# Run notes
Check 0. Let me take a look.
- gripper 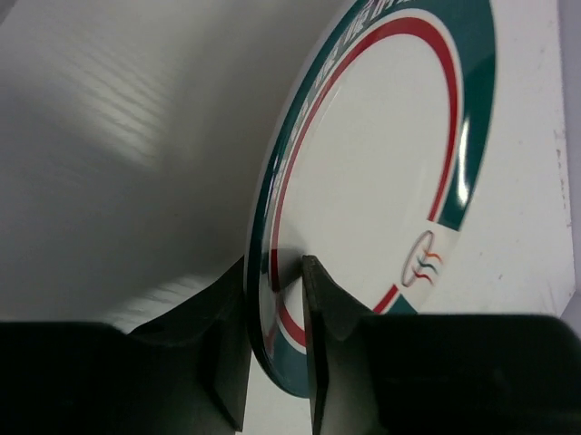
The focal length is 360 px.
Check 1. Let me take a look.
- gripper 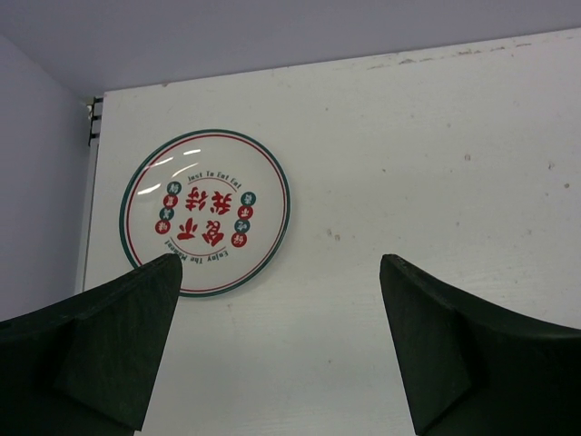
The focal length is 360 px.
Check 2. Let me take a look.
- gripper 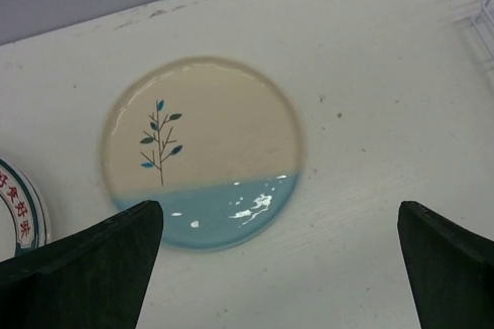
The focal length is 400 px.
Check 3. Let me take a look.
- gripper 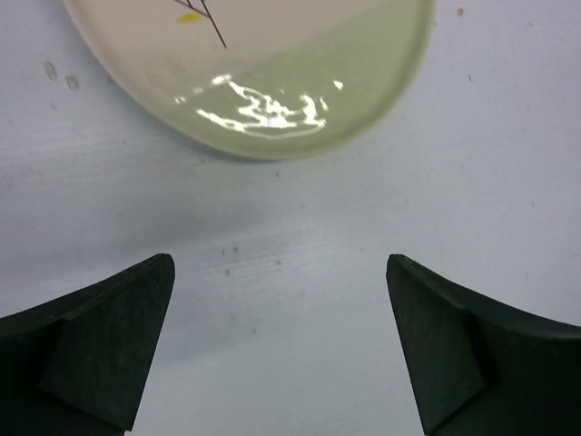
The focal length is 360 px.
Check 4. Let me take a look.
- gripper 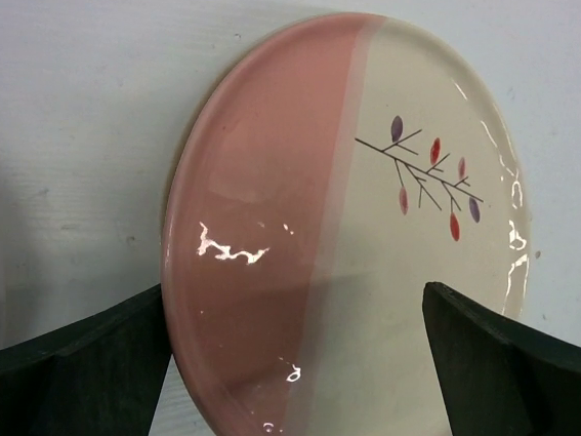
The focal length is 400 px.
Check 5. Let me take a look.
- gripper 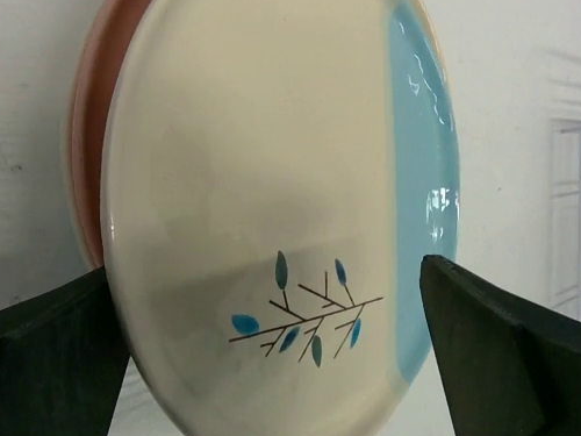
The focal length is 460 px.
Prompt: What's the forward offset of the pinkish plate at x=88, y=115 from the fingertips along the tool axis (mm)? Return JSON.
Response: {"estimate_mm": 27}

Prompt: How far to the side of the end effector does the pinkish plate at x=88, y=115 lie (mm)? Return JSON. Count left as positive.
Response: {"left_mm": 58}

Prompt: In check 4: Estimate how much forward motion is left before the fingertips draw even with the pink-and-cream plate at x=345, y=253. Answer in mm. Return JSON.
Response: {"estimate_mm": 27}

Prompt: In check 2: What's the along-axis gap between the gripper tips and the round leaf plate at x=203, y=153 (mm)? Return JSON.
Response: {"estimate_mm": 187}

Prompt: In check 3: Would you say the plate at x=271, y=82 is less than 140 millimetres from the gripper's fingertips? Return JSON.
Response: {"estimate": true}

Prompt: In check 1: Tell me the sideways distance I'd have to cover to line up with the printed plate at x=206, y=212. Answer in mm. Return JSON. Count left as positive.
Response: {"left_mm": 95}

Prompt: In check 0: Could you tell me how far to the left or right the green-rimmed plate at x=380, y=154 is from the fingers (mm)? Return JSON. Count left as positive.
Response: {"left_mm": -50}

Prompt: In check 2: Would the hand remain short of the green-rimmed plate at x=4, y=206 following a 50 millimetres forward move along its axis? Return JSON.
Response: {"estimate": true}

